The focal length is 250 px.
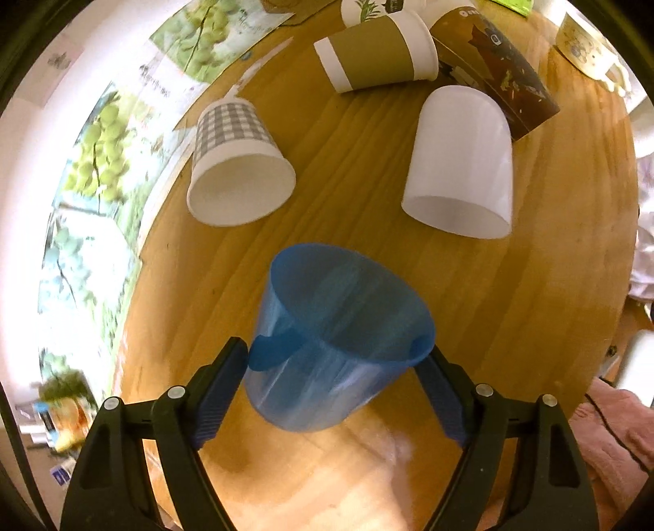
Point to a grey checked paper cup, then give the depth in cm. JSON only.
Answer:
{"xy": [237, 163], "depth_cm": 12.7}

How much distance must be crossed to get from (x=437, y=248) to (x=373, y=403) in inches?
4.63

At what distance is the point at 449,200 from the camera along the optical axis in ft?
0.35

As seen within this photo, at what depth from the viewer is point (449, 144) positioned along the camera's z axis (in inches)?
4.23

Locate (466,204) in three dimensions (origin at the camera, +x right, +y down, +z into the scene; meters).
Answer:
(0.067, -0.033, 0.104)

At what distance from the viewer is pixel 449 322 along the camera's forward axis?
15.3cm

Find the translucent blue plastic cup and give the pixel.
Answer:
(339, 327)

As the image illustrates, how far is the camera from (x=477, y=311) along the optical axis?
149 mm

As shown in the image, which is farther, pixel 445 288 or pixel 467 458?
pixel 445 288

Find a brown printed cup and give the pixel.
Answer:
[499,70]

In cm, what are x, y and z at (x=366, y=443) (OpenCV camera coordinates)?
(3.0, 13.1, 15.9)

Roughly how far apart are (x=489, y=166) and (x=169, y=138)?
1.023 feet

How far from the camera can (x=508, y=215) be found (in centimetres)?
10.4

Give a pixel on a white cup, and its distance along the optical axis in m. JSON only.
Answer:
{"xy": [462, 159], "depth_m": 0.104}

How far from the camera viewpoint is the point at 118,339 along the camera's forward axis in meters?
0.23

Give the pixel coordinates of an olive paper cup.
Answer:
(376, 51)

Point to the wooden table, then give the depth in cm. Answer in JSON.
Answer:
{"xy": [511, 306], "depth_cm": 14.3}

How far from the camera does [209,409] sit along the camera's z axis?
6.7 cm

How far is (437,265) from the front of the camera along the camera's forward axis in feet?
0.52

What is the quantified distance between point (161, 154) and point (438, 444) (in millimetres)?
397

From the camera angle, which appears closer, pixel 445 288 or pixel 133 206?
pixel 445 288

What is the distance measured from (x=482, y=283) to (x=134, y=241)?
0.34m

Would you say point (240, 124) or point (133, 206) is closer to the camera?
point (240, 124)
